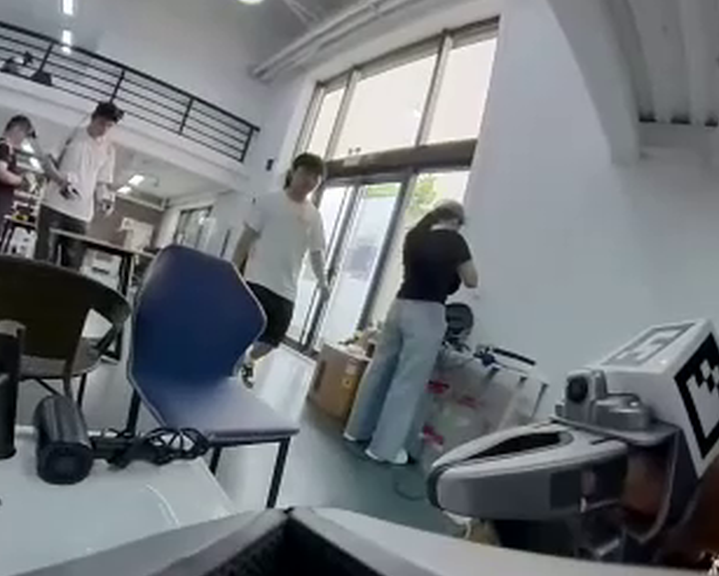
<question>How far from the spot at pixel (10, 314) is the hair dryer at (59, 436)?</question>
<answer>61 centimetres.</answer>
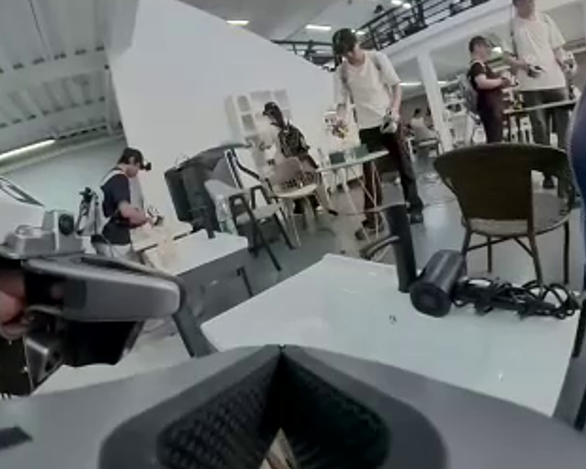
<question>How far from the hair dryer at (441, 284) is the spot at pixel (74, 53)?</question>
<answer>385 centimetres.</answer>
